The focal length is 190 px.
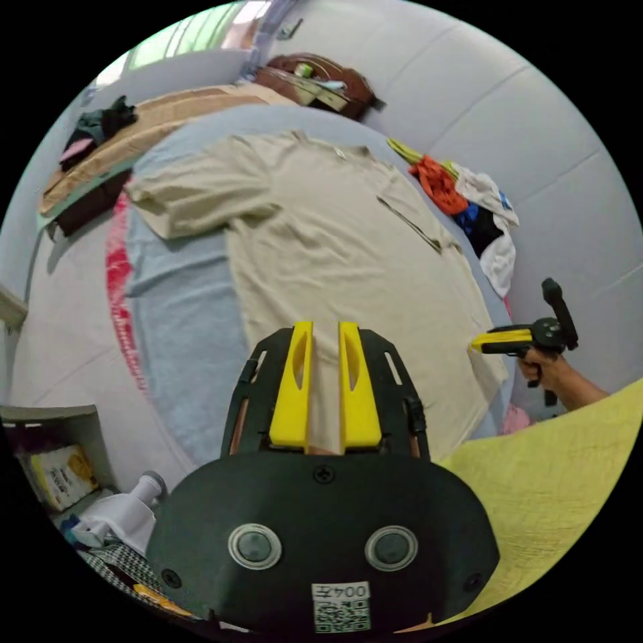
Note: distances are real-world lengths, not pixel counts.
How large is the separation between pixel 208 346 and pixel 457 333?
469 mm

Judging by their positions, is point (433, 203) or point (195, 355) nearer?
point (195, 355)

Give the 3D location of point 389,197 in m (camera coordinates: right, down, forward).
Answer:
(0.170, -0.340, 0.408)

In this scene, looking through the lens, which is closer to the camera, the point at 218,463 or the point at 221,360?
the point at 218,463

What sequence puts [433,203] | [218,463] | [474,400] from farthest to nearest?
1. [433,203]
2. [474,400]
3. [218,463]

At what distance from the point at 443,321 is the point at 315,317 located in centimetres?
28.9

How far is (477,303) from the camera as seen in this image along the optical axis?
46.4 centimetres

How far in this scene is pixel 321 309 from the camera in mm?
242

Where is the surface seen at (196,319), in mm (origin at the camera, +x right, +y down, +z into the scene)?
(-141, -9, 180)

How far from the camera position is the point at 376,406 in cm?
7.2

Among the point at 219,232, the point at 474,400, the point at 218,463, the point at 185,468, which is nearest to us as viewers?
the point at 218,463

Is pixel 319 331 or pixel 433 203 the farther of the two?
pixel 433 203

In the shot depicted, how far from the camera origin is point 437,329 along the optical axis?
0.336 meters

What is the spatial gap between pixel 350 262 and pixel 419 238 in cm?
26.6

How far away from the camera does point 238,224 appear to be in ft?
0.728

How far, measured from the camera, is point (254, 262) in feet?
0.723

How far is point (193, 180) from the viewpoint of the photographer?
0.215 metres

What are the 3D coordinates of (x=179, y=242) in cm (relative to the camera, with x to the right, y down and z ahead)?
(-19.0, -11.1, 18.8)

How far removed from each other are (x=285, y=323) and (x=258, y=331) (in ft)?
0.110

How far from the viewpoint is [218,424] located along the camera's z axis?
6.36 inches

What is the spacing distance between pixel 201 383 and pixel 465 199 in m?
1.022

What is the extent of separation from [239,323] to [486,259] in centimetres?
91.0

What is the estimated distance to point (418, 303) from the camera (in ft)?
1.087
